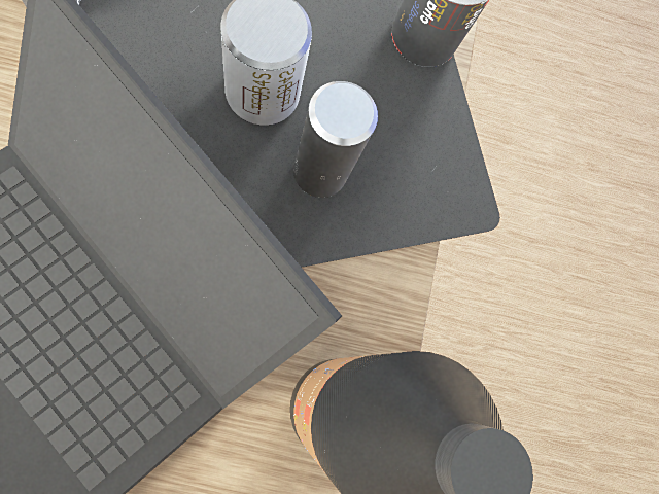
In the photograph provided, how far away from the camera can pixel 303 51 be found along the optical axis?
0.435 m

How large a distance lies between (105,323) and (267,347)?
166 mm

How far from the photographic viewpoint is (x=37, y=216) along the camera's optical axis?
46.7cm

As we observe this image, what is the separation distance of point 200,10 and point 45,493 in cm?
46.4

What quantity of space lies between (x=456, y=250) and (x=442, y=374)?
4.164 feet

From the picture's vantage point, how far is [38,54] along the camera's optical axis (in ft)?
1.270

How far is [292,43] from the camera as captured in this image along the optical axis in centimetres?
43.2

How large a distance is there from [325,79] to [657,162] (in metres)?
1.496

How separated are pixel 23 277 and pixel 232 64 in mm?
253

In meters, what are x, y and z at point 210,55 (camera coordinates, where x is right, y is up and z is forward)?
(-0.120, 0.194, 0.539)

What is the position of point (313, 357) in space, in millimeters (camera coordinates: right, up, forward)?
(-15, -102, 490)

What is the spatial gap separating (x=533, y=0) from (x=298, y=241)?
1.588 m

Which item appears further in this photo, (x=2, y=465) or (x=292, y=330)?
(x=2, y=465)

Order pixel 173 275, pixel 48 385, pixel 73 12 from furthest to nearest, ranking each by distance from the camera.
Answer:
pixel 48 385 > pixel 173 275 > pixel 73 12

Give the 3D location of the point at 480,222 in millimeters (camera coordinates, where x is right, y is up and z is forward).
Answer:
(154, 25, 544)

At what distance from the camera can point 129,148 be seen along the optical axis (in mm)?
372

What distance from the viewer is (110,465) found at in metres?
0.433

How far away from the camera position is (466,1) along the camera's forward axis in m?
0.471

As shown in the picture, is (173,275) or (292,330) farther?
(173,275)

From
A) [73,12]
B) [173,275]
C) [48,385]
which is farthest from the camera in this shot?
[48,385]

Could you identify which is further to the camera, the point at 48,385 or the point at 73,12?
the point at 48,385

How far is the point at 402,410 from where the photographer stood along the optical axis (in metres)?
0.228

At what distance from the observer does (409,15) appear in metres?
0.520
